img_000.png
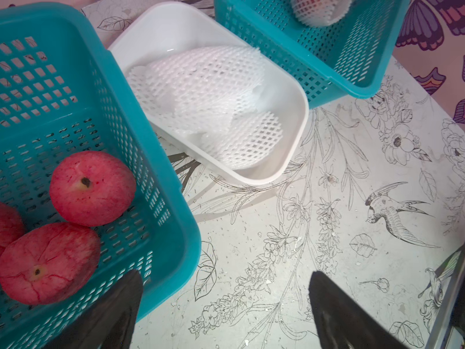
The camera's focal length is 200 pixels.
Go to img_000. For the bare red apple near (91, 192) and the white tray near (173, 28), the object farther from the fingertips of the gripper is the white tray.
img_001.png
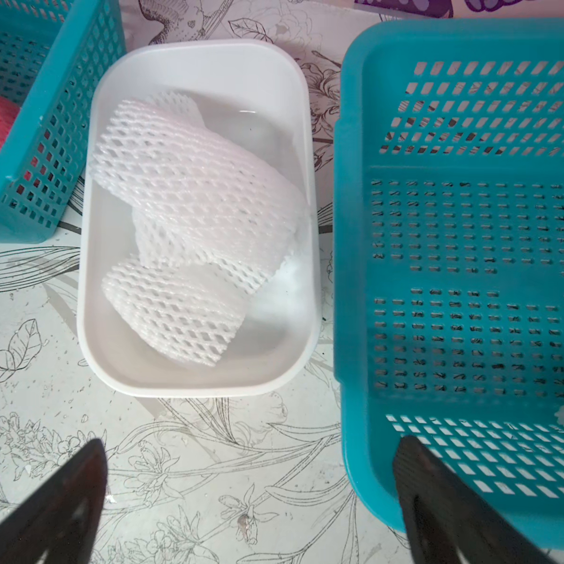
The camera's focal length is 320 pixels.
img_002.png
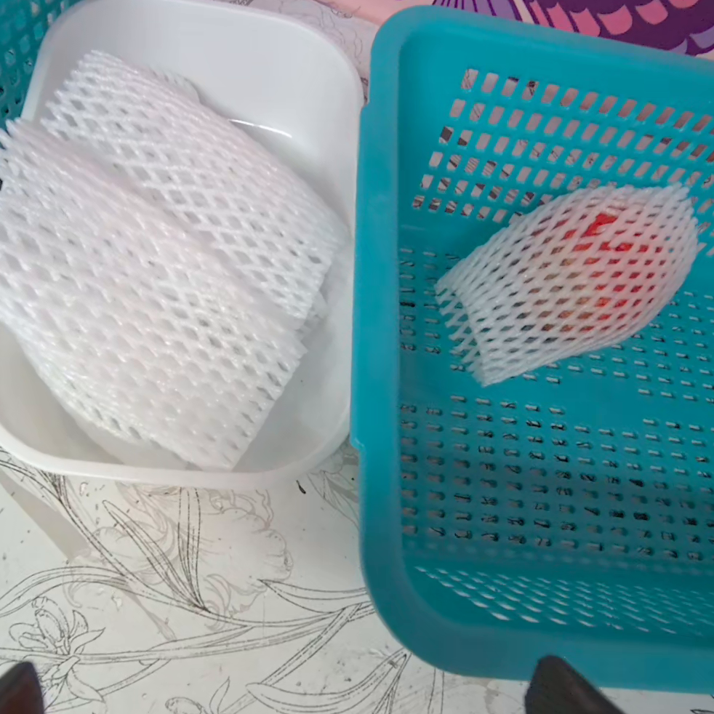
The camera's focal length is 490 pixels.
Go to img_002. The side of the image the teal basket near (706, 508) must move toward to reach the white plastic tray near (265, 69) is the left.
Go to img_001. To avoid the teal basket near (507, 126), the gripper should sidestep left.
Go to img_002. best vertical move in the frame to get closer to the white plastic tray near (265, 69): up
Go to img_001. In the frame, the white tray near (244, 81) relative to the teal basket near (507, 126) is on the left.
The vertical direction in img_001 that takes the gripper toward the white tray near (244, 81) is up.
